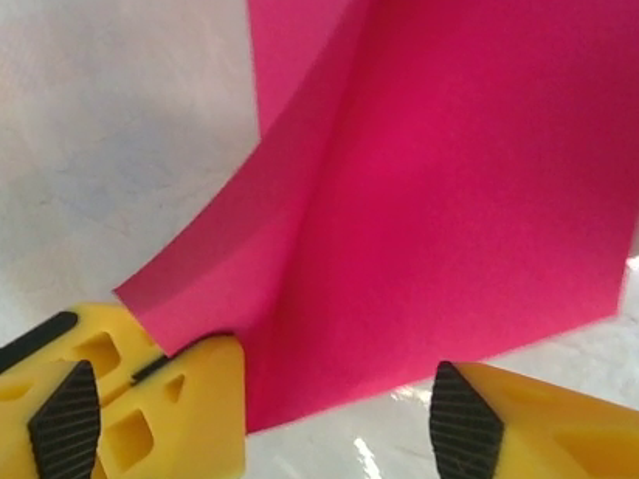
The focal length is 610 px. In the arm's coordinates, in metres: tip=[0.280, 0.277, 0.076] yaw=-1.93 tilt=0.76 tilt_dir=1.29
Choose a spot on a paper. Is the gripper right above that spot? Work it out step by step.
Paper: pixel (458, 223)
Where the gripper would land: (459, 223)
Offset right in the picture ~ 0.000 m
Offset up in the picture ~ 0.000 m
Picture right, in the arm's axes = (cos(yaw), sin(yaw)) = (cos(-1.93), sin(-1.93)) = (-0.352, -0.936)
Picture up, in the arm's axes = (-sin(yaw), cos(yaw)) = (0.936, -0.352)
Move = offset right * picture right + offset up * picture up = 0.000 * (-0.352, -0.936) + 0.000 * (0.936, -0.352) = (0.000, 0.000) m
Goal = tip + move = (0.280, 0.277) + (0.000, 0.000) = (0.280, 0.277) m
Distance to move = sqrt(0.000**2 + 0.000**2) = 0.000 m
Lined up (within 0.02 m)? 0.000 < 0.02, so yes
